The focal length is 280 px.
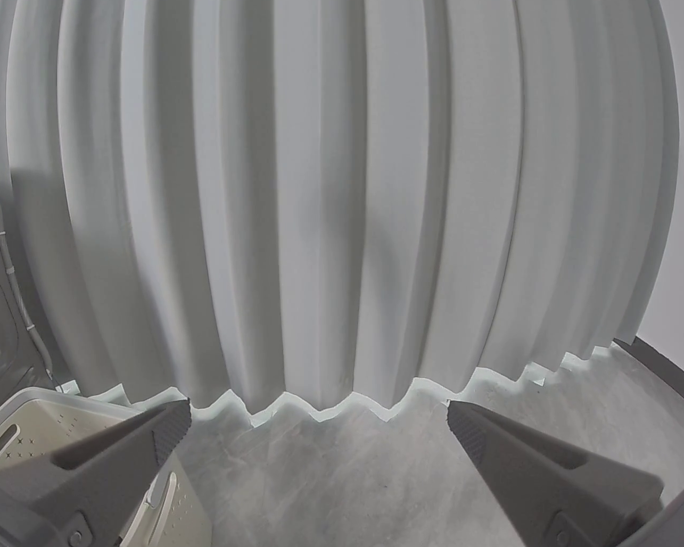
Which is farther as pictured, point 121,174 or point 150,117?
point 121,174

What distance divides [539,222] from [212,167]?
0.872 m

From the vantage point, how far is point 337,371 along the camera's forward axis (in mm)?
766

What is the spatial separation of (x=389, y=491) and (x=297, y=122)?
34.76 inches

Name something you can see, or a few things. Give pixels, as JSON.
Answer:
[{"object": "basket", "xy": [44, 424]}]

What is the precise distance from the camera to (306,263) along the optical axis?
0.644 m

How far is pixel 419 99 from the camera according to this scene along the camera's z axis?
521 mm

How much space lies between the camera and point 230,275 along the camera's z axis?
600 millimetres

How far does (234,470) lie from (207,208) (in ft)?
2.192

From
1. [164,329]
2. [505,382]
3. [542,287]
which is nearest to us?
[164,329]

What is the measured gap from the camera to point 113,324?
2.015ft

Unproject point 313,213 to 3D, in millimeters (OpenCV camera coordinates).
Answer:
(-60, -131, 592)

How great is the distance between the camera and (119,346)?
2.091ft

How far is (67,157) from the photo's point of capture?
43.3 cm

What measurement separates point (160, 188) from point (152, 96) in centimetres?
20.3

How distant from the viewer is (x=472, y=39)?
20.50 inches

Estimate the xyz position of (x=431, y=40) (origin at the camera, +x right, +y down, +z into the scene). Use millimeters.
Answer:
(206, -498, 476)

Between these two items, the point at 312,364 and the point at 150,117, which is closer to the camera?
the point at 150,117
